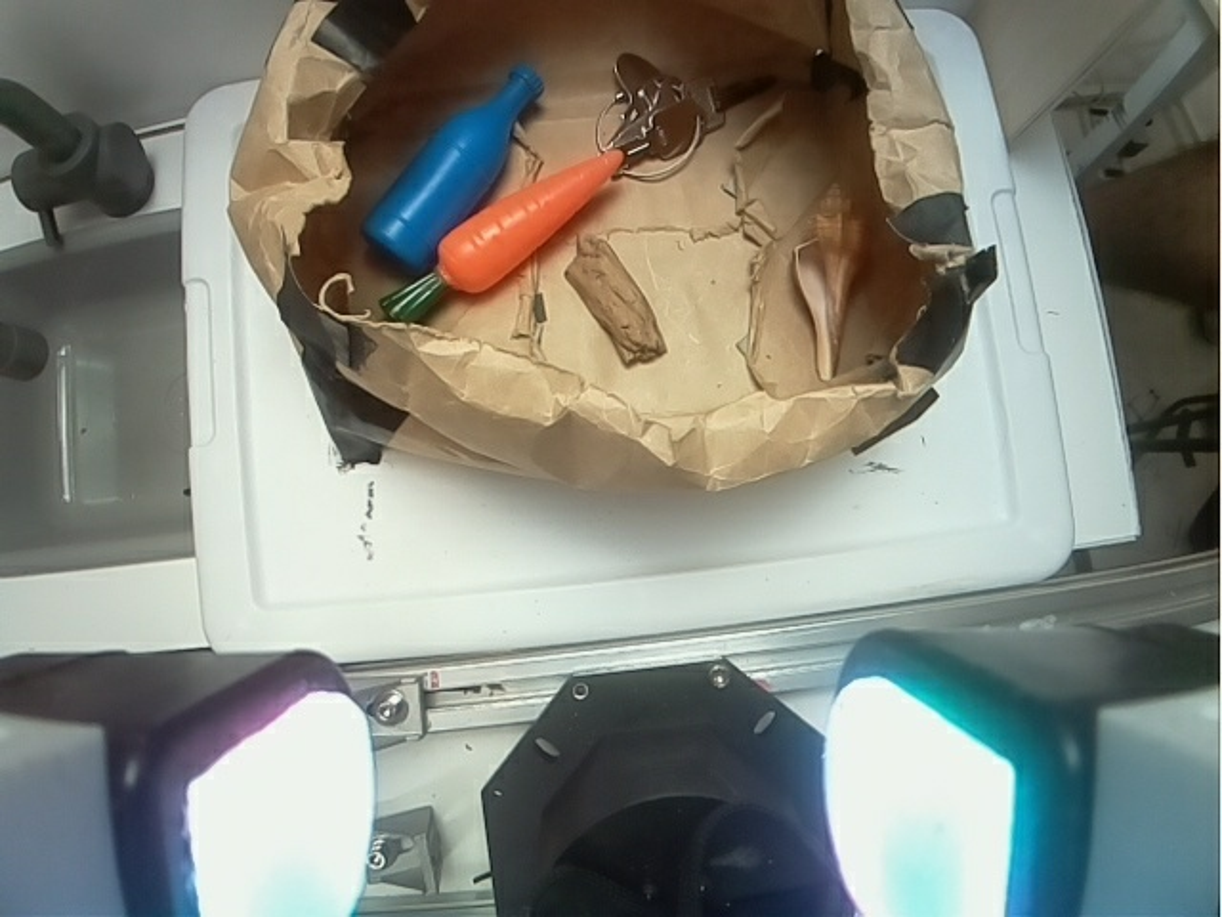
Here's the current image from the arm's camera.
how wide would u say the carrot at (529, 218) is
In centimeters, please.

I'd put it at 2.6 centimeters.

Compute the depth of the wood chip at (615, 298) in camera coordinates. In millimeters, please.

Close to 293 millimeters.

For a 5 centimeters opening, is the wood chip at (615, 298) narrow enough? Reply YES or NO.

YES

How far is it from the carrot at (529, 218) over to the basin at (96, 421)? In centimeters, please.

About 23.9 centimeters, straight-line.

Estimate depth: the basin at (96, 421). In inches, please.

Estimated at 11.9 inches.

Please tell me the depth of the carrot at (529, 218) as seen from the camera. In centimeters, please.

I'd estimate 28.1 centimeters.

